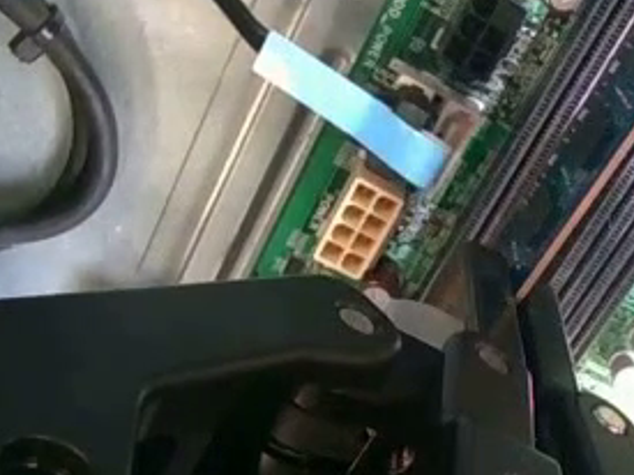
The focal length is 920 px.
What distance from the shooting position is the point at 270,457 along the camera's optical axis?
0.10 meters

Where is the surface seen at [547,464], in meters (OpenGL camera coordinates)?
(0.025, -0.024, -0.094)

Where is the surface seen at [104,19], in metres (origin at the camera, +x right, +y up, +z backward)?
(-0.039, 0.041, -0.186)

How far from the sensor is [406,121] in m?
0.16

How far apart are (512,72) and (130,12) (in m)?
0.07

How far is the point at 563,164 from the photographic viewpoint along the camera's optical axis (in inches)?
6.60

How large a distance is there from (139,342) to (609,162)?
4.20 inches

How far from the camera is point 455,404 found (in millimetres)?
103

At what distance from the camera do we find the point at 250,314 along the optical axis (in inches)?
3.99

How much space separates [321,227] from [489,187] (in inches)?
1.28

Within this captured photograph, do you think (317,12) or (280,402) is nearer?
(280,402)

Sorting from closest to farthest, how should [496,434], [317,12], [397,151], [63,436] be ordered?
1. [63,436]
2. [496,434]
3. [397,151]
4. [317,12]

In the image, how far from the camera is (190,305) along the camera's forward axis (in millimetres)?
99

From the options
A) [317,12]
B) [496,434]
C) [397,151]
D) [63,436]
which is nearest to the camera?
[63,436]

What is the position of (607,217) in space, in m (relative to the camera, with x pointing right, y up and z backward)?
(0.056, 0.004, -0.170)

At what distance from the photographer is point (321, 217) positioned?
0.18 m

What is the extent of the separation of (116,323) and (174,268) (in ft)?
0.37

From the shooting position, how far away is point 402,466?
0.10 metres

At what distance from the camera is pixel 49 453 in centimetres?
7.4

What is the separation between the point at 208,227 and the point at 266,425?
9.9cm

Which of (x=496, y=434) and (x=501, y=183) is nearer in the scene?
(x=496, y=434)

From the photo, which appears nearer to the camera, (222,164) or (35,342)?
(35,342)
